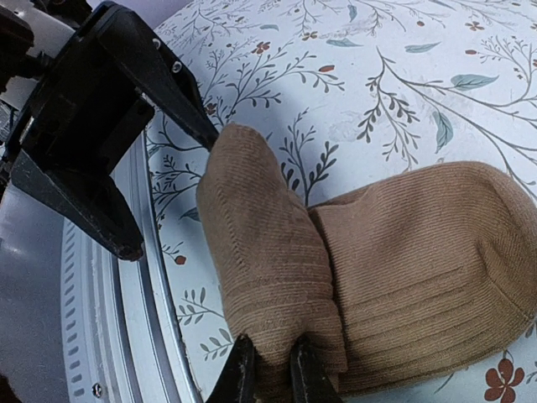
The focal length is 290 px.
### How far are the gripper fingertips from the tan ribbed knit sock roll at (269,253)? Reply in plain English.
4 centimetres in a straight line.

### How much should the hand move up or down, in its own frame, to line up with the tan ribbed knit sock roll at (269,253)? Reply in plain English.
Move the gripper 3 centimetres up.

